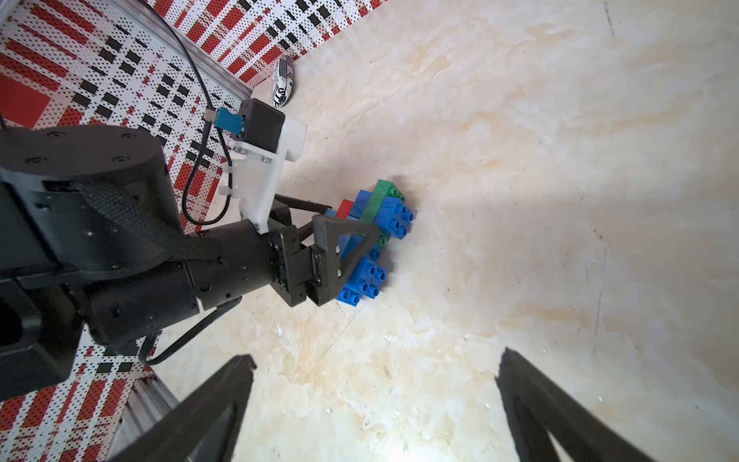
greater camera distance (point column 94, row 43, the heart located at column 393, row 218) = Point column 94, row 43
greater camera distance (point column 262, row 153, point column 425, row 319) = Point column 425, row 319
greater camera distance (point column 594, row 107, point column 636, row 429) = Point column 594, row 107
greater camera distance (point column 583, row 340, point column 411, row 231) = Point column 411, row 231
the heart located at column 393, row 218 / point column 583, row 340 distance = 17.2 centimeters
point column 411, row 231 / point column 636, row 429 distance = 20.1 centimeters
